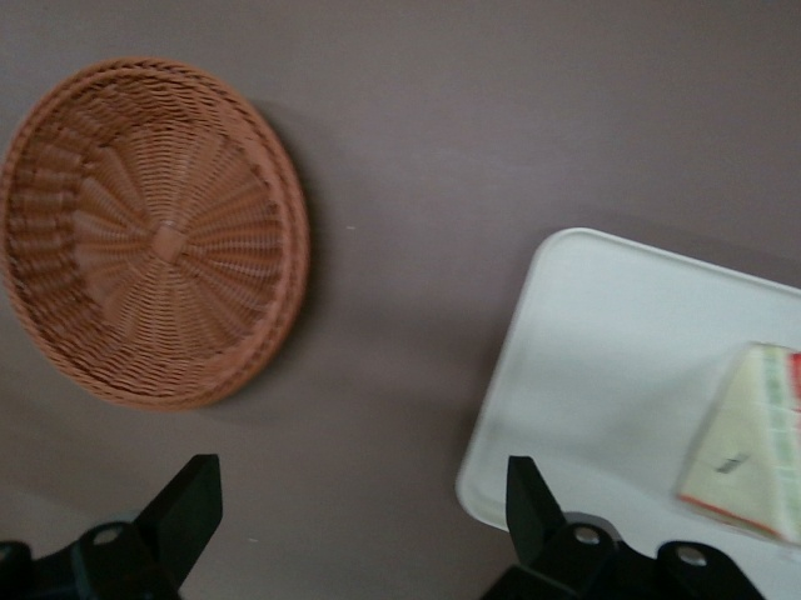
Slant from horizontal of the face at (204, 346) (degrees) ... 11 degrees
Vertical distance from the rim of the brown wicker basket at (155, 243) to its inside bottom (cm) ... 4.4 cm
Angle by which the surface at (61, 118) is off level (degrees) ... 61 degrees
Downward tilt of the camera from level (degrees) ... 77 degrees
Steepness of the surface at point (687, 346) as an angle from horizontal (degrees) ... 2 degrees
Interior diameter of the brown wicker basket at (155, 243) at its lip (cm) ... 27.3 cm
